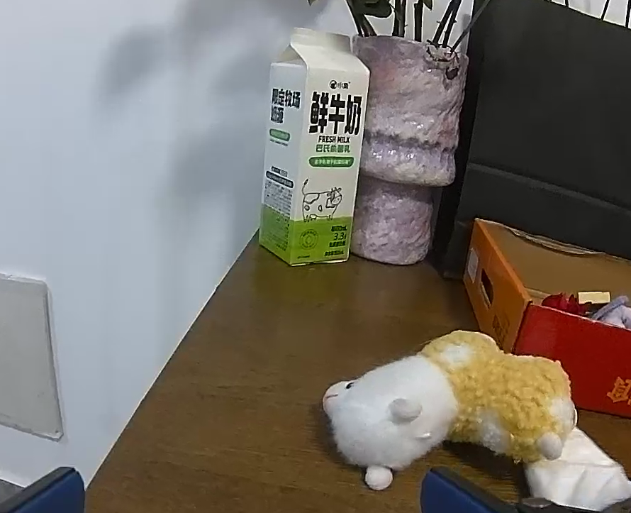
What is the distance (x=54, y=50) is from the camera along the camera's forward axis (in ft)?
2.112

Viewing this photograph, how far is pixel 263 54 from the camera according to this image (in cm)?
62.8

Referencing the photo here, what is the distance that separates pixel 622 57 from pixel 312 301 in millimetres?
428

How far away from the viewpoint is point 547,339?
1.088ft

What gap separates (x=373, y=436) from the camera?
0.792 ft

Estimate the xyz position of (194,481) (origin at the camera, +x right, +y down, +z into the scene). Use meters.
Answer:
(-0.058, 0.108, 0.235)

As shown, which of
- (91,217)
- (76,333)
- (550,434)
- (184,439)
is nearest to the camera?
(550,434)

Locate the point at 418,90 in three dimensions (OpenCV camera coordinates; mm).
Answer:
(103, -165, 500)

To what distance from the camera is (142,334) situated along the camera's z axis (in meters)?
0.773

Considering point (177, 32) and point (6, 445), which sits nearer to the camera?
point (177, 32)

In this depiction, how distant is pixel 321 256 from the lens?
538mm

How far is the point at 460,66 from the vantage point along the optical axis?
51.3cm

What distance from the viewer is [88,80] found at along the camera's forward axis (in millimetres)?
655

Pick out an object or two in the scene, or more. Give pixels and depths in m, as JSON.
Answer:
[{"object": "black paper bag", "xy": [568, 130], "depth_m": 0.508}, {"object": "purple vase", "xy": [405, 151], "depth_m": 0.521}, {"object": "brown table", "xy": [256, 436], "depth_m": 0.275}, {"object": "milk carton", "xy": [313, 151], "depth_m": 0.492}]

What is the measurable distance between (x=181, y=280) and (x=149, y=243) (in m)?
0.069

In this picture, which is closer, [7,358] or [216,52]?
[216,52]

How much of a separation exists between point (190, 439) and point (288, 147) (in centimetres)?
31.3

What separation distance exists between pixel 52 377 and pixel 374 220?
0.623 meters
